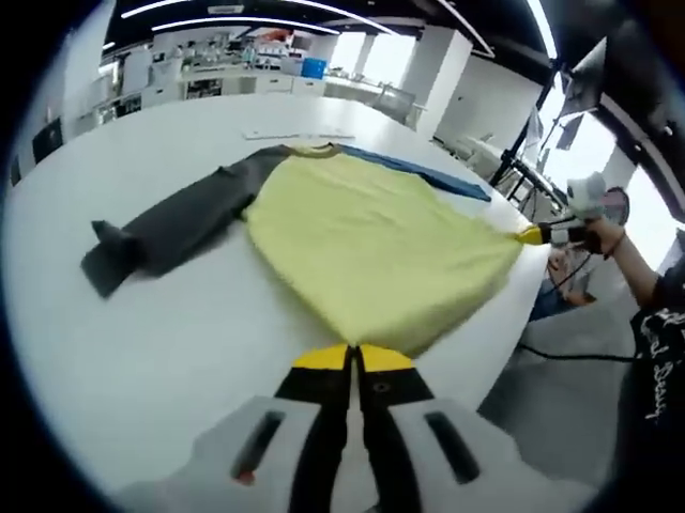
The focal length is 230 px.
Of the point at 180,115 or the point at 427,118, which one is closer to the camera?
the point at 180,115

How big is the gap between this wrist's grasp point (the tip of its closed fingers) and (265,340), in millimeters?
81

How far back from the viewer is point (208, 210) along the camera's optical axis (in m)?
0.233

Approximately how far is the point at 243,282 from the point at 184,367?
0.100 meters

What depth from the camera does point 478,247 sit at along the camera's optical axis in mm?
308

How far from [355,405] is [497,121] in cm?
502.5

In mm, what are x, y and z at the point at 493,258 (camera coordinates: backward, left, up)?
(-295, -218, -6)

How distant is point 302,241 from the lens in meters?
0.234

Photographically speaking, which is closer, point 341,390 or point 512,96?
point 341,390

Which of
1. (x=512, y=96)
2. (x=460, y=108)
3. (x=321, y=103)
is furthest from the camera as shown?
(x=460, y=108)

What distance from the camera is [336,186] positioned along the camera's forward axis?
337 mm

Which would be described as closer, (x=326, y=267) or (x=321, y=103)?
(x=326, y=267)

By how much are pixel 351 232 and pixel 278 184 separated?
0.138m

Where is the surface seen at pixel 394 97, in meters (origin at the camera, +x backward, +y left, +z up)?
(-2.395, -0.567, 2.046)

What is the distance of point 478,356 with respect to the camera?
20.0 cm

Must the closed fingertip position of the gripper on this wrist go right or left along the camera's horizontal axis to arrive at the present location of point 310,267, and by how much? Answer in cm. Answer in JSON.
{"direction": "left", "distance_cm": 3.4}

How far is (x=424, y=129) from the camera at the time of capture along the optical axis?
3.725m

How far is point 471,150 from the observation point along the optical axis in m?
2.495

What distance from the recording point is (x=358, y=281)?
0.671 feet

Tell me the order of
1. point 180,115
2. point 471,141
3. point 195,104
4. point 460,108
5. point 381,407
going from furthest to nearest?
point 460,108
point 471,141
point 195,104
point 180,115
point 381,407

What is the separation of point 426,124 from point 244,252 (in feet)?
14.774

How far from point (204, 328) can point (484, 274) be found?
0.326 m

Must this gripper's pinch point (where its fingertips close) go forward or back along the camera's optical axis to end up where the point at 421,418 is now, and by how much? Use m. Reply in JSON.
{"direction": "back", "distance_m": 0.067}

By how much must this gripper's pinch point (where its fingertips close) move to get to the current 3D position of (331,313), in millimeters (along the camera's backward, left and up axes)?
(-49, 13, 4)

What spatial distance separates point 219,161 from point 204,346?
0.316m

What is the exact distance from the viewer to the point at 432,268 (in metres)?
0.248

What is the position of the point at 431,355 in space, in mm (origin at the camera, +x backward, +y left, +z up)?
(-190, -77, -96)
